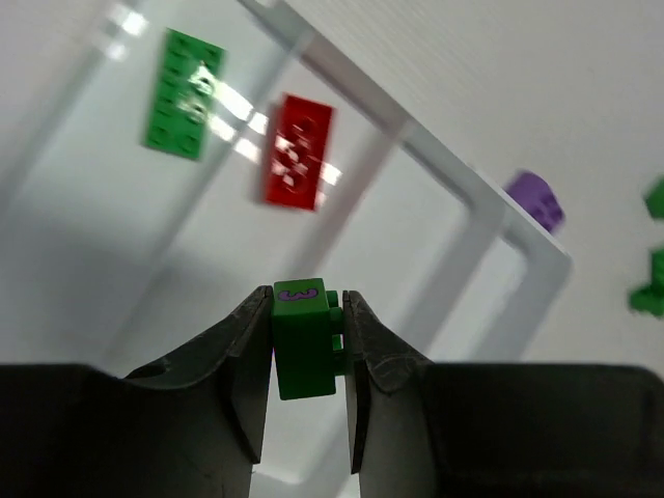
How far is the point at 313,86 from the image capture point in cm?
25.8

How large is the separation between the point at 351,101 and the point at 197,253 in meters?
0.140

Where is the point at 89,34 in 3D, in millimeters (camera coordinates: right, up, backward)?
(-123, 115, -211)

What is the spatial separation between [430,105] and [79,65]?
221 millimetres

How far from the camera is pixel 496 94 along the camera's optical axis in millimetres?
311

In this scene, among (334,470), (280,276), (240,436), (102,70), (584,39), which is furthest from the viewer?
(584,39)

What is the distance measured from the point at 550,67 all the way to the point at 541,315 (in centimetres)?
20.0

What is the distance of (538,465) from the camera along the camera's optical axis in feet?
0.096

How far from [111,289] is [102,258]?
1.9cm

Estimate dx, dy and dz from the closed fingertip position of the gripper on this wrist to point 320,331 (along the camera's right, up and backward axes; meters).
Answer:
(0.004, -0.008, 0.020)

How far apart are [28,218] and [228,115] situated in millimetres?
124

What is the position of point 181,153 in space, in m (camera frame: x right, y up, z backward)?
(-0.081, 0.056, -0.229)

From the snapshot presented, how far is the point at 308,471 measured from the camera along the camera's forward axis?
311 millimetres

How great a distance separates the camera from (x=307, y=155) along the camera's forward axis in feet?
0.795

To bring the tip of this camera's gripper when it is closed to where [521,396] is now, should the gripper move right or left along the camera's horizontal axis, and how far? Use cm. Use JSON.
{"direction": "right", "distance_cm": 2.1}

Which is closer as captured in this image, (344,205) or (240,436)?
(240,436)

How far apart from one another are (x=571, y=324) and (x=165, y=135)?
1.295ft

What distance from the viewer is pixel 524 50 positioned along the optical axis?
1.025ft

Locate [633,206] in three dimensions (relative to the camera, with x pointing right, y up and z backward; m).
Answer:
(0.303, 0.045, -0.394)

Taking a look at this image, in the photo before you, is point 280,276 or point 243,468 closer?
point 243,468

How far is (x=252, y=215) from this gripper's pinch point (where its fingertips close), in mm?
124

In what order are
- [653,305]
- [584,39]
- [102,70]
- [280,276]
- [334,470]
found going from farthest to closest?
1. [653,305]
2. [584,39]
3. [334,470]
4. [280,276]
5. [102,70]

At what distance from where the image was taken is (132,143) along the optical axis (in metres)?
0.228

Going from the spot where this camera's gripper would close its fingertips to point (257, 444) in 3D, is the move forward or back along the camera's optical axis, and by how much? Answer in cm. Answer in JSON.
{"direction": "back", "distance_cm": 4.5}

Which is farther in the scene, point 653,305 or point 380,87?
point 653,305

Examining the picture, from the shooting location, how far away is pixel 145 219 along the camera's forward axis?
23.8 centimetres

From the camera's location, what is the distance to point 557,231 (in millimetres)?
363
